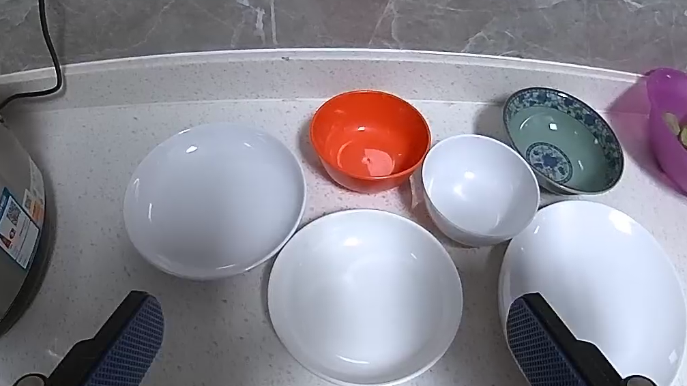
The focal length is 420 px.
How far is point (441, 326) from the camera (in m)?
0.332
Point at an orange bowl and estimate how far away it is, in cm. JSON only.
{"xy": [372, 138], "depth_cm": 48.6}
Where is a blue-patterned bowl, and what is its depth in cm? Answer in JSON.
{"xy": [572, 151], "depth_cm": 48.9}
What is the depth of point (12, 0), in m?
0.379
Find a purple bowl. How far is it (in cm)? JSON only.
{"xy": [675, 92], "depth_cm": 50.6}
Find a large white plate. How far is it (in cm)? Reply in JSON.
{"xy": [364, 292], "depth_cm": 34.8}
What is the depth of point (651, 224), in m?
0.423
